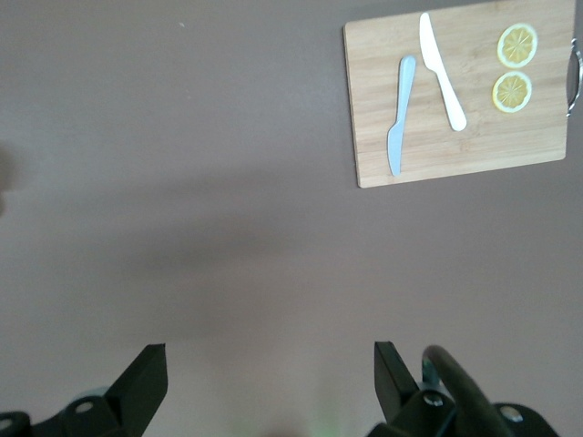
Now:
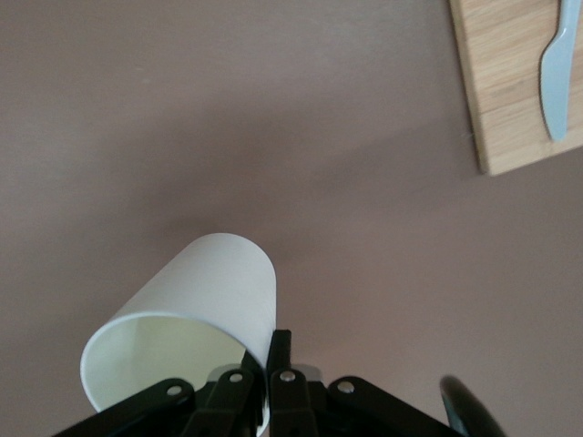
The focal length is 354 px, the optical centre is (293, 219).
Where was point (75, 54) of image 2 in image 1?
[157, 75]
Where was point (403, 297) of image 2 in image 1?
[305, 253]
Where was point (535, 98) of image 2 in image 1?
[385, 151]
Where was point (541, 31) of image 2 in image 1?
[389, 119]
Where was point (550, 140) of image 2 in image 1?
[392, 175]
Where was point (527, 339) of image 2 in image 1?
[377, 299]
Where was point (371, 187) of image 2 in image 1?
[296, 180]
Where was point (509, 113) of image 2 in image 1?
[372, 156]
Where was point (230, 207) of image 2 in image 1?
[217, 174]
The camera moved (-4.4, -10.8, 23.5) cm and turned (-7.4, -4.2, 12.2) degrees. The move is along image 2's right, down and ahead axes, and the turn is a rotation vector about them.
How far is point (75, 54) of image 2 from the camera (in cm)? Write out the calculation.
Match in image 1: (157, 75)
Lens distortion: small
With the camera's turn undone = (157, 75) rotated by (7.4, 4.2, -12.2) degrees = (146, 55)
Shift in x = 146 − 75 = 71 px
Pixels from centre = 146 − 293 = -147 px
Depth = (focal length × move right − pixels from centre × move ahead) / shift = (354 × (-4.4) − (-147) × 23.5) / 71 = (-1557.6 − (-3454.5)) / 71 = 1896.9 / 71 = 26.7 cm
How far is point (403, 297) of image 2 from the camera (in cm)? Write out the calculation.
Match in image 1: (305, 253)
Lens distortion: small
With the camera's turn undone = (305, 253) rotated by (7.4, 4.2, -12.2) degrees = (333, 201)
Shift in y = 201 − 297 = -96 px
Pixels from centre = 201 − 219 = -18 px
Depth = (focal length × move down − pixels from centre × move ahead) / shift = (354 × (-10.8) − (-18) × 23.5) / (-96) = (-3823.2 − (-423)) / (-96) = -3400.2 / (-96) = 35.4 cm
